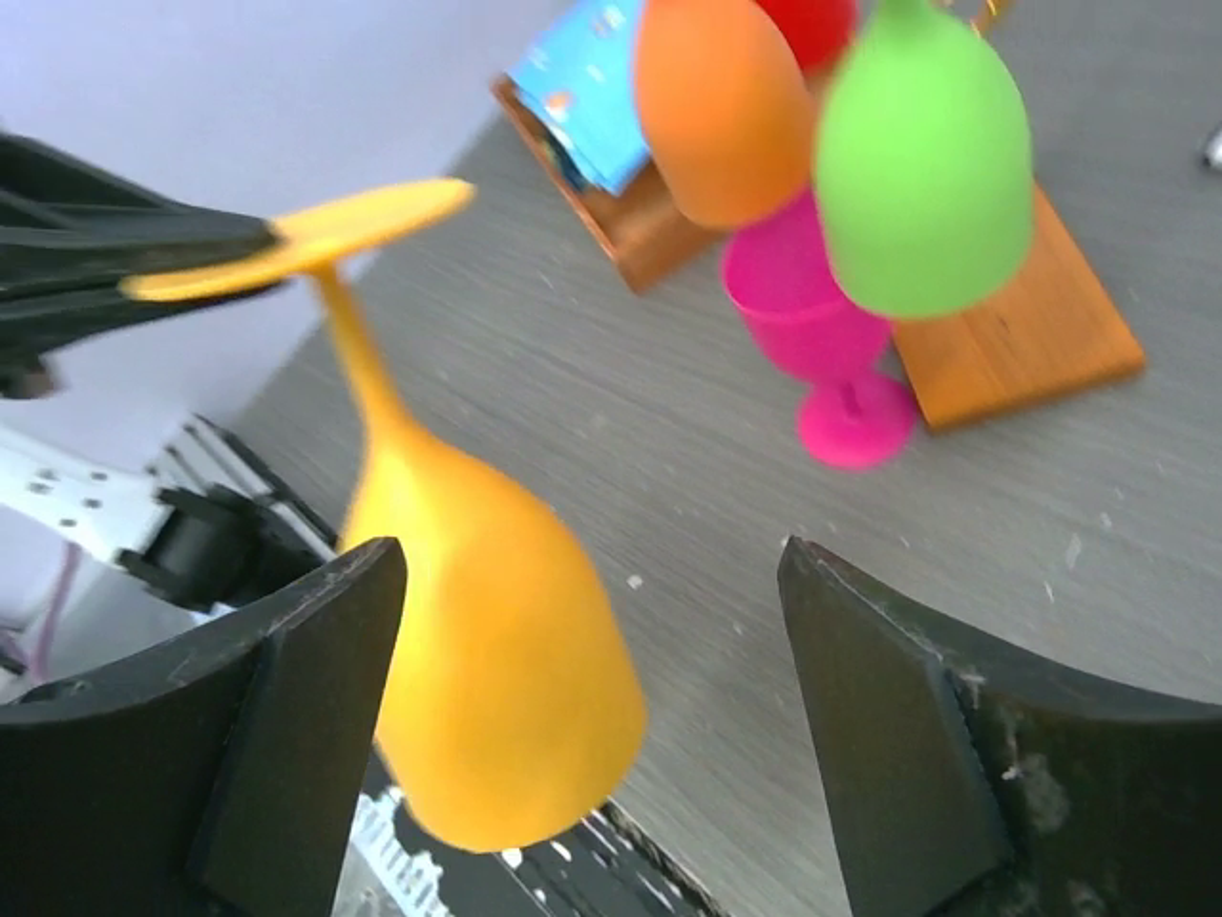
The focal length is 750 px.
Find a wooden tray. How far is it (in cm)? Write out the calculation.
Location: (1051, 339)
Endpoints: (914, 388), (1095, 274)
Size in the image = sqrt((1095 - 914)^2 + (388 - 274)^2) = 214 px
True size: about 12.5 cm
Depth = focal length * true size / size in the image = 750 * 12.5 / 214 = 43.8 cm
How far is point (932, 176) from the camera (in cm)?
25.9
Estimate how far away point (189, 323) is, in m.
0.776
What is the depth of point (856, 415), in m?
0.486
